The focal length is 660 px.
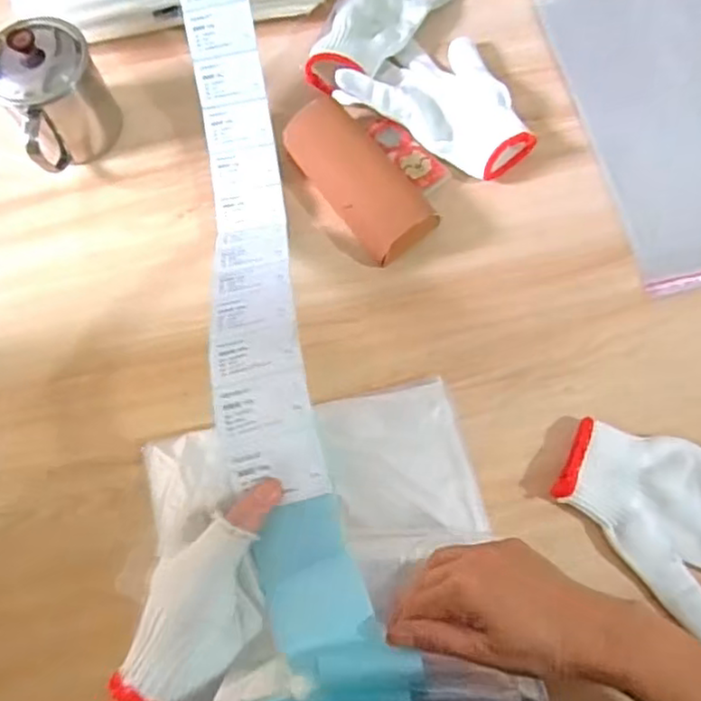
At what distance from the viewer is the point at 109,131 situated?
2.103 feet

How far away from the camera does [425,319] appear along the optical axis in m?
0.565

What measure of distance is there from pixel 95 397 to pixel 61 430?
3.7cm

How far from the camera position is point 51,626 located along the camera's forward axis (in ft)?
1.615

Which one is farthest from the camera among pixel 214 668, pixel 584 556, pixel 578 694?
pixel 584 556

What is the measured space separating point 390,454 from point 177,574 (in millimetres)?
203

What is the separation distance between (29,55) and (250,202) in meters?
0.213

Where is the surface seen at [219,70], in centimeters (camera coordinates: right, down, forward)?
(-11.9, -25.4, 60.1)

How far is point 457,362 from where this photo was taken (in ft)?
1.792

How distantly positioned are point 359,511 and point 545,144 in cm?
36.6

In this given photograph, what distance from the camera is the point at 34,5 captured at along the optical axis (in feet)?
1.991

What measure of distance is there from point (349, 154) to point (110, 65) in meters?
0.283

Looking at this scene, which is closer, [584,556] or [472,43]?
[584,556]

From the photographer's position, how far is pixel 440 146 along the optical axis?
1.969 ft

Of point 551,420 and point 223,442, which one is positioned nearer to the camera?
point 223,442

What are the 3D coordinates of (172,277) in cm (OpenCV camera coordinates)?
(-15.6, -6.4, 58.3)

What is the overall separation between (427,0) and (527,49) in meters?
0.109

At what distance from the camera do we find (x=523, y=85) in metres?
0.623

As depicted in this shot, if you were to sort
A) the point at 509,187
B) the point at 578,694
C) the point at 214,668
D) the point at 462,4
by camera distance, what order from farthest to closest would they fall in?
1. the point at 462,4
2. the point at 509,187
3. the point at 578,694
4. the point at 214,668

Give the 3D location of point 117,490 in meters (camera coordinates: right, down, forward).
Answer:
(-0.182, 0.110, 0.521)

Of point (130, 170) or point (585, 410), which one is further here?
point (130, 170)

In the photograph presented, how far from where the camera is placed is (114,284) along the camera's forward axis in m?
0.590

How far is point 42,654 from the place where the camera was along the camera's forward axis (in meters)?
0.486
